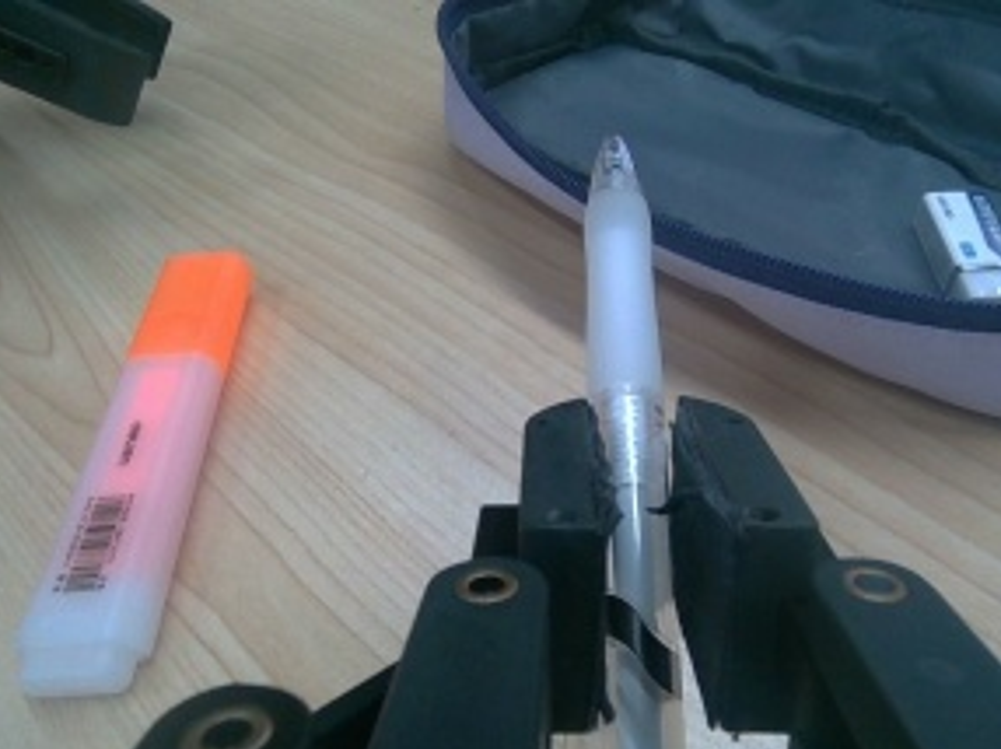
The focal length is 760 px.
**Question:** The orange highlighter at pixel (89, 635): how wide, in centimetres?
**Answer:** 2.5

